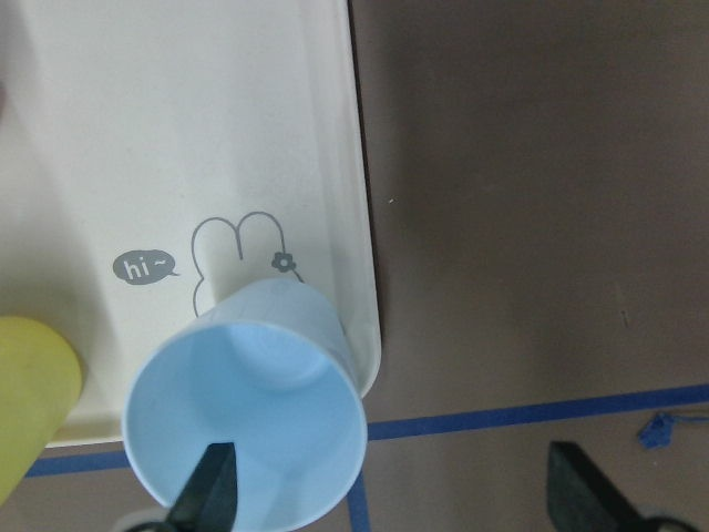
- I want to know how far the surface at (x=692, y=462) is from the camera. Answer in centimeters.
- Approximately 26.2 cm.
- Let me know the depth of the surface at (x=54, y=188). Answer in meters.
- Approximately 0.217 m.
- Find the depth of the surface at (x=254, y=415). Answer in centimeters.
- Approximately 21.6 cm.
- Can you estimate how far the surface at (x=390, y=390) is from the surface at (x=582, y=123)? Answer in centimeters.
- Approximately 14.7 cm.
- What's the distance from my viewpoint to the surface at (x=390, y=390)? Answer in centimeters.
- Approximately 24.8 cm.
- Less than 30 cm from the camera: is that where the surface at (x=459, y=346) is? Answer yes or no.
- Yes.
